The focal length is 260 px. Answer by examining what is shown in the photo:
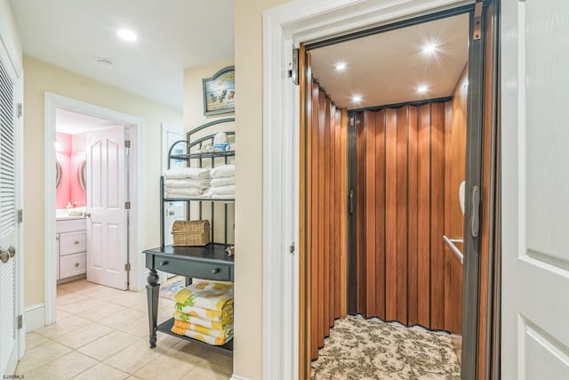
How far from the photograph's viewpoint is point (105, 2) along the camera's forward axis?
5.72ft

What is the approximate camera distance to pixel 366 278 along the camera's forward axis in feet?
8.72

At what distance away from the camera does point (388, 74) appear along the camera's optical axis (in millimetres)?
1959

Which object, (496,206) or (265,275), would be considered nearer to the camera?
(496,206)

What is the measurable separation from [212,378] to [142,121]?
3084 mm

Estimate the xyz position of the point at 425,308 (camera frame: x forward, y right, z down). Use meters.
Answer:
(2.42, 1.31, 1.10)

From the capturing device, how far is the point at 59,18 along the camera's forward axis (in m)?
1.91

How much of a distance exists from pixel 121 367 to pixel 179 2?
2.57m

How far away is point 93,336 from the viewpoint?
7.45ft

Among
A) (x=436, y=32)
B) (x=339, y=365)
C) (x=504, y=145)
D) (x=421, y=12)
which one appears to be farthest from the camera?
(x=339, y=365)

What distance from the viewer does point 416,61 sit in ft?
5.84

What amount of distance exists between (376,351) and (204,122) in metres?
2.51

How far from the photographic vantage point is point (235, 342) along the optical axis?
4.94 feet

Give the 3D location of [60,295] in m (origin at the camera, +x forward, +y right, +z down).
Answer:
(3.26, -2.81, 1.31)

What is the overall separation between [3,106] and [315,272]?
2.24 meters

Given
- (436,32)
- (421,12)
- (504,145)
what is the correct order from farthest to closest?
(436,32) → (421,12) → (504,145)

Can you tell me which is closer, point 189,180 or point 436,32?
point 436,32

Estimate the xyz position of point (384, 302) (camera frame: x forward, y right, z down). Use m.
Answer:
(2.59, 0.99, 1.11)

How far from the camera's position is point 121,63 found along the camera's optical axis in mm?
2578

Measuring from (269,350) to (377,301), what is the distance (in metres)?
1.61

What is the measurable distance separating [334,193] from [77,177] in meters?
4.79

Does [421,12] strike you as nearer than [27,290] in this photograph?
Yes

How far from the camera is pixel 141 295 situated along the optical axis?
10.7 ft
